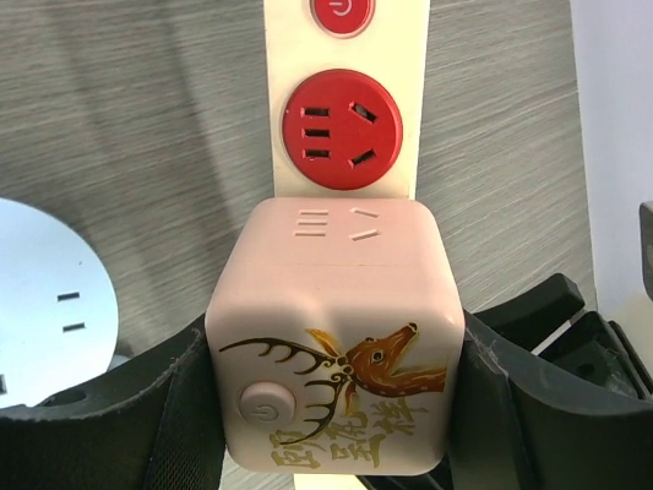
**Depth reading at the spot at pixel column 174, row 286? No need to be exact. Write numbers in words.**
two hundred fifty-one millimetres

**Along the viewing direction, how far away is the spot at pixel column 139, row 21? No need to be exact. Write numbers in words.**
two hundred twenty-eight millimetres

**So how far away from us is the spot at pixel column 347, row 15 in this picture? No need to be exact. Write numbers in words.**
one hundred twenty-six millimetres

**How distant is the spot at pixel column 174, row 286 from the spot at pixel column 139, row 21? No need to be exact. Write numbers in words.**
one hundred twenty-seven millimetres

**Compute the depth of the spot at pixel column 226, row 22 in camera coordinates. No need to be exact. Write numbers in words.**
two hundred forty-nine millimetres

**What is the depth value of the spot at pixel column 284, row 304? No need to be exact. Write numbers in words.**
one hundred one millimetres

